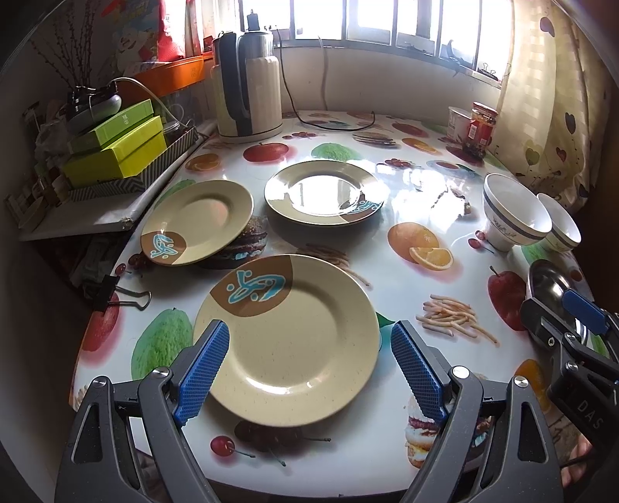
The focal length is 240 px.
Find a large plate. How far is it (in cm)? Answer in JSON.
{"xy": [317, 192], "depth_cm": 30.2}
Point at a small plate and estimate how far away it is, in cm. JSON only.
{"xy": [200, 219], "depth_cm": 26.9}
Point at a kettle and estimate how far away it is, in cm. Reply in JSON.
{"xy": [256, 65], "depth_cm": 31.8}
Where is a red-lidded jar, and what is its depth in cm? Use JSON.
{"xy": [482, 116], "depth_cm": 34.5}
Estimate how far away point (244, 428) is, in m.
0.14
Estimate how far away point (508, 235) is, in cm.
20.3
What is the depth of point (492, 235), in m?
0.24
